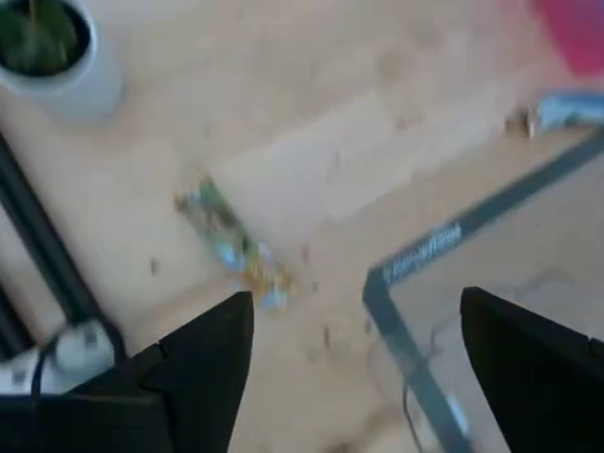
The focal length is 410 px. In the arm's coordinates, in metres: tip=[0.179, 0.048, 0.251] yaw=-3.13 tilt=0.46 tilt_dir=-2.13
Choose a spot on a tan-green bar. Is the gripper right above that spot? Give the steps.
Tan-green bar: pixel (230, 246)
Where the gripper would land: (255, 264)
Gap right in the image ≈ -0.020 m
Gap up in the image ≈ 0.015 m
Image right, in the arm's axes = (cos(yaw), sin(yaw)) = (cos(-3.13), sin(-3.13)) = (-1.000, -0.012)
Image up, in the arm's axes = (-sin(yaw), cos(yaw)) = (0.012, -1.000)
Move = gap right · image right + gap up · image up = -0.020 · (-1.000, -0.012) + 0.015 · (0.012, -1.000) = (0.020, -0.015) m
Goal = tip + move = (0.179, 0.048) + (0.020, -0.015) = (0.199, 0.033) m
Distance to move = √(0.020² + (-0.015)²) = 0.025 m
Lined up (within 0.02 m)? 0.025 ≥ 0.02, so no
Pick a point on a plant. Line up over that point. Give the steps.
Plant: pixel (37, 50)
Where the gripper would land: (255, 264)
Gap right in the image ≈ -0.148 m
Gap up in the image ≈ 0.142 m
Image right, in the arm's axes = (cos(yaw), sin(yaw)) = (cos(-3.13), sin(-3.13)) = (-1.000, -0.012)
Image up, in the arm's axes = (-sin(yaw), cos(yaw)) = (0.012, -1.000)
Move = gap right · image right + gap up · image up = -0.148 · (-1.000, -0.012) + 0.142 · (0.012, -1.000) = (0.150, -0.140) m
Goal = tip + move = (0.179, 0.048) + (0.150, -0.140) = (0.329, -0.092) m
Distance to move = √(0.150² + (-0.140)²) = 0.205 m
Lined up before moving (within 0.02 m)? 0.205 ≥ 0.02, so no
